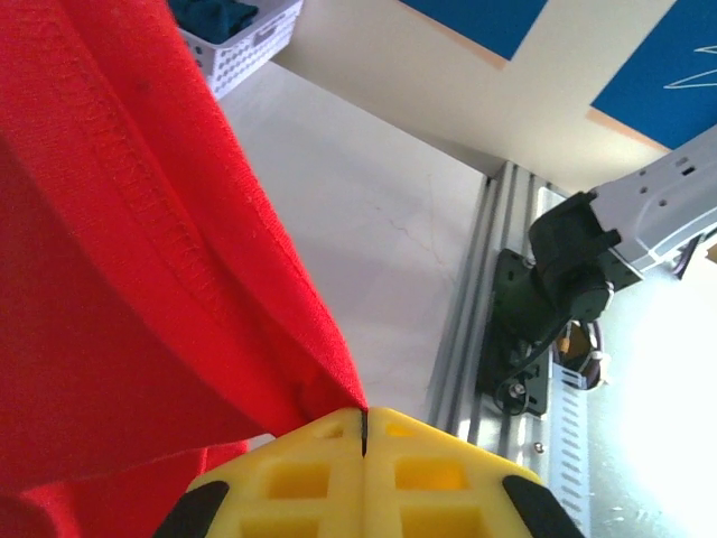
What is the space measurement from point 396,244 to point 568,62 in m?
0.35

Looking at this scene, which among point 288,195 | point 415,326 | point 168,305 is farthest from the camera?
point 288,195

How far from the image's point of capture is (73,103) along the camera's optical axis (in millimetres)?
78

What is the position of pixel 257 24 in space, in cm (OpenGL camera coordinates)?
(-12.1, 29.0, -52.0)

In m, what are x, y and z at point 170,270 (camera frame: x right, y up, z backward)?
(-0.039, 0.000, -0.091)

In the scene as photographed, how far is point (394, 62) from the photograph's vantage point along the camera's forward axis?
0.64 meters

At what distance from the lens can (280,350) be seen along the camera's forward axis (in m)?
0.10

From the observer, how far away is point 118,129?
0.08 metres

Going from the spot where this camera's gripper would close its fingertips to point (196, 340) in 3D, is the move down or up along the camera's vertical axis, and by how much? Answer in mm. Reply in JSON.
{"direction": "up", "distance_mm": 19}

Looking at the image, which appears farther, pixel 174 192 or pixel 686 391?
pixel 686 391

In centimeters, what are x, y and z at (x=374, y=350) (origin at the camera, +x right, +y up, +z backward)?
(1.4, -7.2, -38.6)

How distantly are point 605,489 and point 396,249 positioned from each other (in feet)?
0.96

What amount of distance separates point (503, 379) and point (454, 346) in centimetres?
5.3

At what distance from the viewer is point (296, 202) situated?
46.5 centimetres

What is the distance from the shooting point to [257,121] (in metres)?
0.53

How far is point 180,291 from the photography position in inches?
3.64

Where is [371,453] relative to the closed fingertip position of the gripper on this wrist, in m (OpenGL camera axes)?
(0.000, 0.005, 0.022)

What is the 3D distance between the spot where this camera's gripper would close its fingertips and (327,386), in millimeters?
13

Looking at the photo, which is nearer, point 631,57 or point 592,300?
point 592,300

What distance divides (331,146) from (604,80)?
36.7 centimetres

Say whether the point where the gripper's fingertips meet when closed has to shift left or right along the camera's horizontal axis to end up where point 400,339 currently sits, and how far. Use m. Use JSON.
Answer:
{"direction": "right", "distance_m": 0.036}

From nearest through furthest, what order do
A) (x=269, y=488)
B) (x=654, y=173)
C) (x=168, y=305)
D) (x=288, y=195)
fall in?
(x=269, y=488) < (x=168, y=305) < (x=654, y=173) < (x=288, y=195)

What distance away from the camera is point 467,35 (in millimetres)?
584

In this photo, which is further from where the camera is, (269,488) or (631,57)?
(631,57)

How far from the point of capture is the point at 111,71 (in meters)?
0.08

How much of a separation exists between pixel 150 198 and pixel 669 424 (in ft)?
1.80

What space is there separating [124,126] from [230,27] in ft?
1.88
